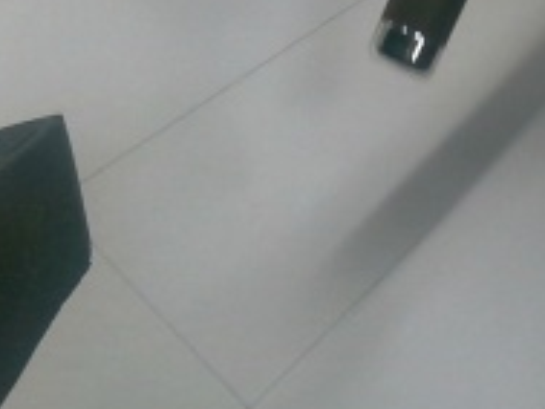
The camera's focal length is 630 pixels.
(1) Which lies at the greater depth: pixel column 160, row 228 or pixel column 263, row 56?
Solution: pixel column 263, row 56
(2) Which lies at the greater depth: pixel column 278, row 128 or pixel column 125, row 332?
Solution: pixel column 278, row 128
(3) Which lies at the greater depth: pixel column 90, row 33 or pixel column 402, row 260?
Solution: pixel column 90, row 33
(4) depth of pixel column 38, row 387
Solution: approximately 18.3 cm
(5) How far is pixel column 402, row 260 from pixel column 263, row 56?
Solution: approximately 10.0 cm
